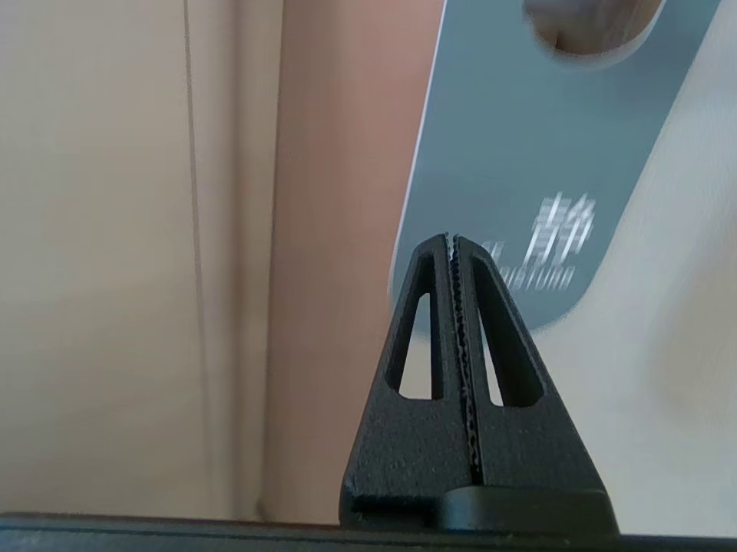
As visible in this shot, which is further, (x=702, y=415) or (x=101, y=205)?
(x=101, y=205)

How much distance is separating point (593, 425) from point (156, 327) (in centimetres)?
39.8

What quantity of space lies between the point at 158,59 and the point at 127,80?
0.025 metres

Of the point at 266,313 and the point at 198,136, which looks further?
the point at 266,313

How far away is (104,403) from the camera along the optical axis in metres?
0.507

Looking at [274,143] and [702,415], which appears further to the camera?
[274,143]

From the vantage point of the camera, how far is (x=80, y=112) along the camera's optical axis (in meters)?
0.339

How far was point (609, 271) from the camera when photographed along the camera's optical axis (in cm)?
21.4

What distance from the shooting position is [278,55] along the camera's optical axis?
408mm

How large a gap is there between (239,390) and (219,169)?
303mm

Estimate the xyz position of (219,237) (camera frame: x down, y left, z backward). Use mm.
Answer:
(-35, 134, -459)

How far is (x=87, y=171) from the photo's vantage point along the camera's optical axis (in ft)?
1.194

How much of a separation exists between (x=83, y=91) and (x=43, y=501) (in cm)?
45.5

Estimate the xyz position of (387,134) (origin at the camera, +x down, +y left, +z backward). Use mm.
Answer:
(-94, -13, -328)

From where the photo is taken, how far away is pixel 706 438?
19.4 cm

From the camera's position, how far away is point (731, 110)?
0.157 m

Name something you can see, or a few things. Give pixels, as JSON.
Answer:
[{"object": "sign", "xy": [522, 154]}]

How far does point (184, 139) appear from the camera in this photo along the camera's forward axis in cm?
38.6
